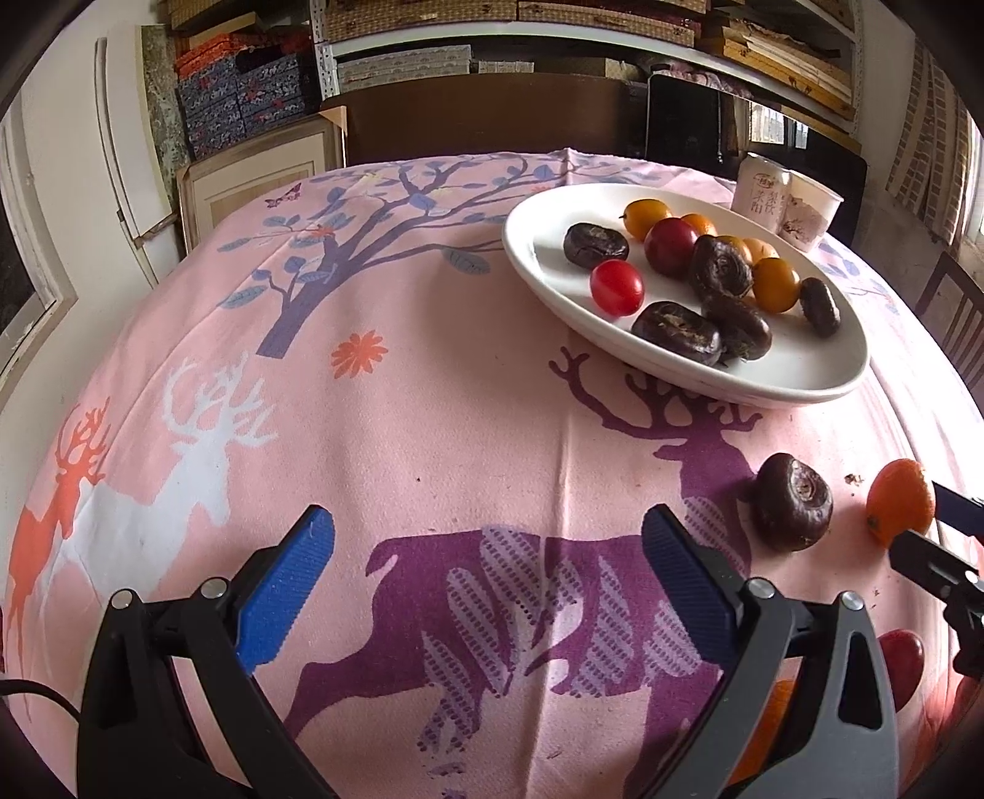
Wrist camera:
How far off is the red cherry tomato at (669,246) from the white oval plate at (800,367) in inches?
Looks like 4.4 inches.
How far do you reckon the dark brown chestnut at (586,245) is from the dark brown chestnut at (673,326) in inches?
They're about 3.5 inches apart.
